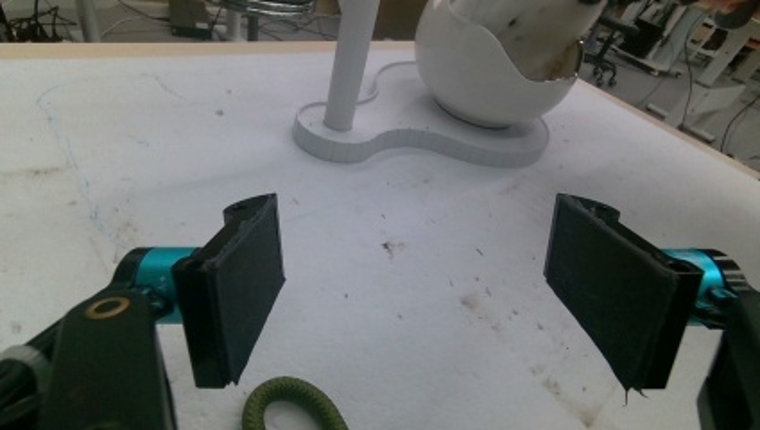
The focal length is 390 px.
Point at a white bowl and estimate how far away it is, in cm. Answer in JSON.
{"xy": [475, 83], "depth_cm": 28.5}
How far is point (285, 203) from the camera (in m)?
0.218
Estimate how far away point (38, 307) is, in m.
0.142
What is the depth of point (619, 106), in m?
0.538
